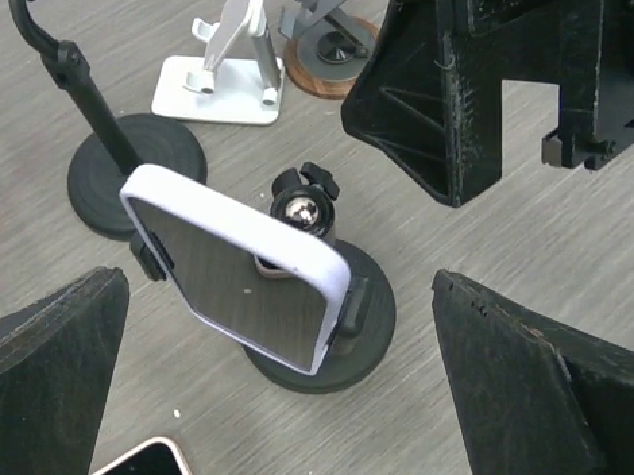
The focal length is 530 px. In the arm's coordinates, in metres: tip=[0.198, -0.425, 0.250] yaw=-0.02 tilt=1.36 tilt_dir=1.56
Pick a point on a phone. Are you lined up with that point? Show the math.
Phone: pixel (204, 238)
Where the gripper would land, going straight down: (279, 286)
Gap right in the image ~ -0.022 m
Gap up in the image ~ 0.016 m
Image right, in the arm's axes = (cos(yaw), sin(yaw)) = (cos(-0.02), sin(-0.02)) = (1.000, -0.020)
Image up, in the arm's axes = (-sin(yaw), cos(yaw)) = (0.020, 1.000)
Move = gap right * image right + gap up * image up = -0.022 * (1.000, -0.020) + 0.016 * (0.020, 1.000) = (-0.022, 0.016) m
New position = tip + move = (0.198, -0.425) + (-0.022, 0.016) = (0.176, -0.409) m
Distance to move = sqrt((-0.022)**2 + 0.016**2) = 0.027 m
Lined up (within 0.02 m)? 0.027 >= 0.02, so no
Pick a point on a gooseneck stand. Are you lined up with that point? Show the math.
Gooseneck stand: pixel (306, 192)
Where the gripper would land, going straight down: (279, 286)
Gap right in the image ~ 0.009 m
Gap up in the image ~ 0.068 m
Image right, in the arm's axes = (cos(yaw), sin(yaw)) = (cos(-0.02), sin(-0.02)) = (1.000, -0.020)
Image up, in the arm's axes = (-sin(yaw), cos(yaw)) = (0.020, 1.000)
Move = gap right * image right + gap up * image up = 0.009 * (1.000, -0.020) + 0.068 * (0.020, 1.000) = (0.010, 0.068) m
New position = tip + move = (0.198, -0.425) + (0.010, 0.068) = (0.208, -0.357) m
Distance to move = sqrt(0.010**2 + 0.068**2) = 0.069 m
Lined up (within 0.02 m)? 0.069 >= 0.02, so no
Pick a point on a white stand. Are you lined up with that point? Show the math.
White stand: pixel (211, 87)
Where the gripper would land, going straight down: (279, 286)
Gap right in the image ~ -0.063 m
Gap up in the image ~ 0.228 m
Image right, in the arm's axes = (cos(yaw), sin(yaw)) = (cos(-0.02), sin(-0.02)) = (1.000, -0.020)
Image up, in the arm's axes = (-sin(yaw), cos(yaw)) = (0.020, 1.000)
Move = gap right * image right + gap up * image up = -0.063 * (1.000, -0.020) + 0.228 * (0.020, 1.000) = (-0.058, 0.229) m
New position = tip + move = (0.198, -0.425) + (-0.058, 0.229) = (0.140, -0.196) m
Distance to move = sqrt((-0.058)**2 + 0.229**2) = 0.236 m
Lined up (within 0.02 m)? 0.236 >= 0.02, so no
